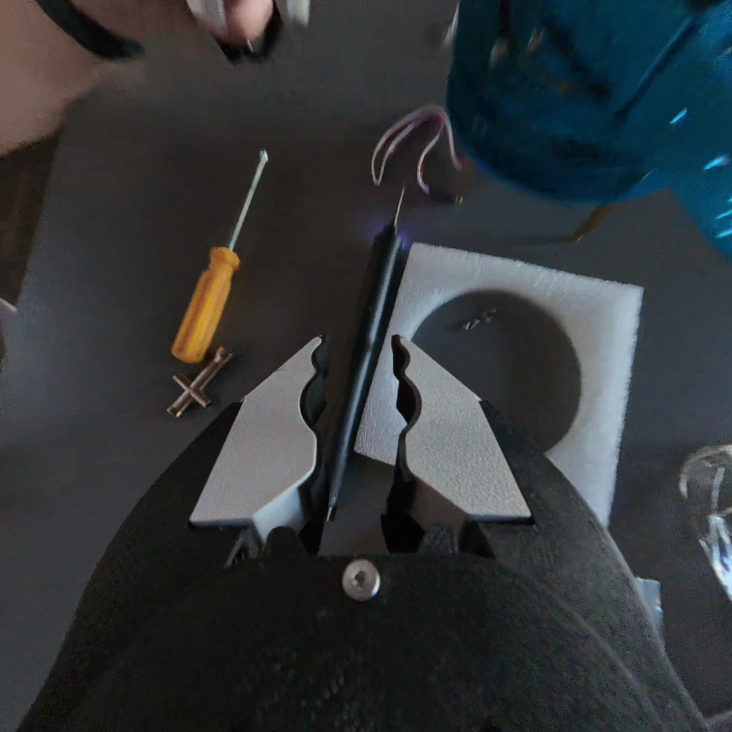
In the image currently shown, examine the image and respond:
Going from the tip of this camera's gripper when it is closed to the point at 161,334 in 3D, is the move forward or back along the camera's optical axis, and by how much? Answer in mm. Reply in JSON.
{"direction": "forward", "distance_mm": 34}

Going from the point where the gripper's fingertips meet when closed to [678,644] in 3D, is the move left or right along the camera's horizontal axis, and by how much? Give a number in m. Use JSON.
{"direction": "right", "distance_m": 0.137}

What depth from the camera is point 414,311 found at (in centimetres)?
16.2

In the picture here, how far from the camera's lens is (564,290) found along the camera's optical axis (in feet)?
0.515

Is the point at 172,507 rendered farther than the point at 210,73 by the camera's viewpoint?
No

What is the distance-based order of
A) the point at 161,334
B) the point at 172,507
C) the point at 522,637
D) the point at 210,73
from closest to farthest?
the point at 522,637 → the point at 172,507 → the point at 161,334 → the point at 210,73

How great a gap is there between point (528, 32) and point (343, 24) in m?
0.184

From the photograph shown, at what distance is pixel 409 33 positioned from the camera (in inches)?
8.57

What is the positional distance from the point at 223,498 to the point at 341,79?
27.4 centimetres

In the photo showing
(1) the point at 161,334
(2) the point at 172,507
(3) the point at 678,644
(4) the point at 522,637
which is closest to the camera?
(4) the point at 522,637

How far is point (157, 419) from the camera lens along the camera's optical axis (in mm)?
176

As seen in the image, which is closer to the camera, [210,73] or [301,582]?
[301,582]

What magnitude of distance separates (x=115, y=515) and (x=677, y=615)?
10.91 inches

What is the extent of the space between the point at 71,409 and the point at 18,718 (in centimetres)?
15.1

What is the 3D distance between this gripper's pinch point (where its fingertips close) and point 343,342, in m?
0.025

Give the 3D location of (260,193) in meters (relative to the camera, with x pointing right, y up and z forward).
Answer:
(-0.069, 0.113, 0.202)

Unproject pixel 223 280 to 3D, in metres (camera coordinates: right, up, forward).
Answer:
(-0.082, 0.049, 0.177)

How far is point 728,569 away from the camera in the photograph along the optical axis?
13.4 centimetres

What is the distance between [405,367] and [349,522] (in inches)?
3.69

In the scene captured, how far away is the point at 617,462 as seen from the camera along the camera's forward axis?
0.492 feet

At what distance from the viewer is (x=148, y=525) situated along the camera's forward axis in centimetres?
6.2

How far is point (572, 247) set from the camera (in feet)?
0.573

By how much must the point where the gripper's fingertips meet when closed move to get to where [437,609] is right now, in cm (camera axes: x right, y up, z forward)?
(1.3, -5.0, -10.6)

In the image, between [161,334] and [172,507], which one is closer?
[172,507]

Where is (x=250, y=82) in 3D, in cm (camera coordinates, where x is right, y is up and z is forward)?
(-8.4, 20.4, 22.2)

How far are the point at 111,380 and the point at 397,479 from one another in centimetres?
17.7

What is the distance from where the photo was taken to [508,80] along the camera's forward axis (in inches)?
4.41
